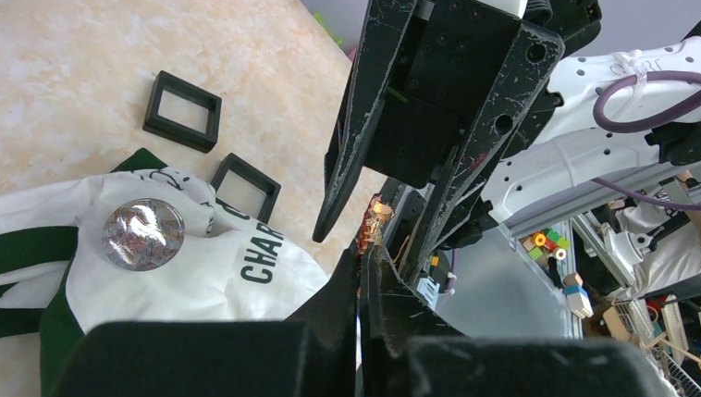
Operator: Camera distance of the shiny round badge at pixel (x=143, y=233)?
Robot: 23.3 centimeters
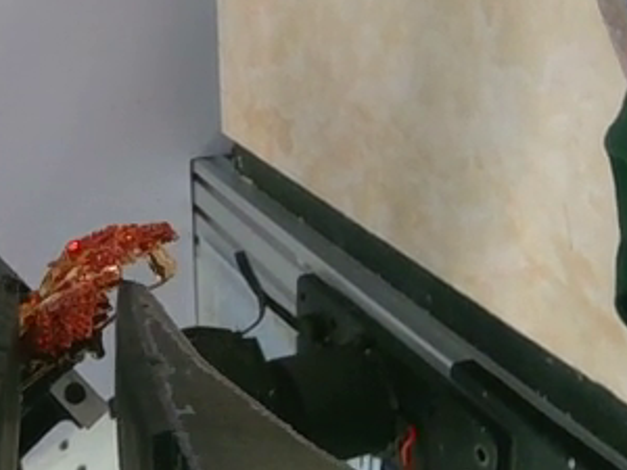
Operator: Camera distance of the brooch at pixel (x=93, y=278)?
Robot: 14.2 centimeters
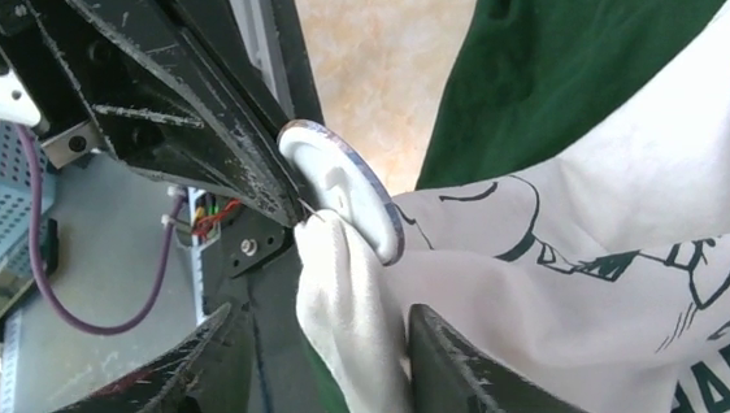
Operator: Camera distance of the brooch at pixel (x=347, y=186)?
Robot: 13.1 centimeters
